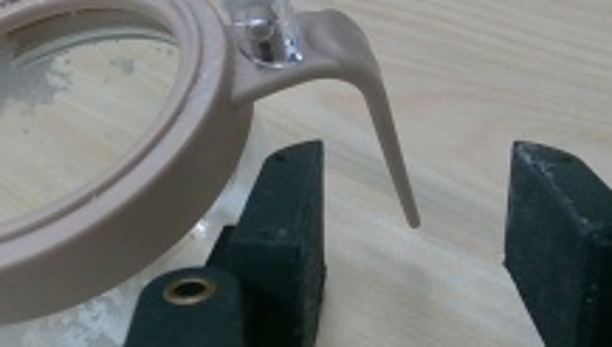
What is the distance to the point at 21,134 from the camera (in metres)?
0.26

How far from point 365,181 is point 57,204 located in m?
0.12

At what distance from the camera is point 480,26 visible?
0.24 meters

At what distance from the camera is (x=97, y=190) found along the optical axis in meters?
0.10

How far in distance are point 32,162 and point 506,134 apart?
17.9 cm

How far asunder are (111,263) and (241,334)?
0.05m

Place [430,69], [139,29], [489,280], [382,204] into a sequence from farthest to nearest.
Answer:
[430,69]
[382,204]
[489,280]
[139,29]

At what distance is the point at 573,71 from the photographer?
0.21 meters

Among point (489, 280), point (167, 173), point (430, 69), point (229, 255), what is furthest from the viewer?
point (430, 69)

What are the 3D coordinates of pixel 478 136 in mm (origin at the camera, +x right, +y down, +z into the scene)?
(59, -13, 206)

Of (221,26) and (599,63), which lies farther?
(599,63)

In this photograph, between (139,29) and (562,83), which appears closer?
(139,29)

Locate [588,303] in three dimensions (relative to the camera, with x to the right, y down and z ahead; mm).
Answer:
(35, 16, 73)

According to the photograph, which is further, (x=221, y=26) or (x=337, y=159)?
(x=337, y=159)

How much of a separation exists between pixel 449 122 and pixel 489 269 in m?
0.06

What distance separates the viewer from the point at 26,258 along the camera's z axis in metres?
0.10

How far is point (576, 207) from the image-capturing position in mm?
78

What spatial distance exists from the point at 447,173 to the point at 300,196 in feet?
0.41

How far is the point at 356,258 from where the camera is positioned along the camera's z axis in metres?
0.19

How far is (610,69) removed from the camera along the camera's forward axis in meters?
0.21

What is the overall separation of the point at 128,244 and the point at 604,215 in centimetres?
7.2

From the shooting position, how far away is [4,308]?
0.338ft

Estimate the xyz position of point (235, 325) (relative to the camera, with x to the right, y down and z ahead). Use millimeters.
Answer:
(-7, 16, 64)
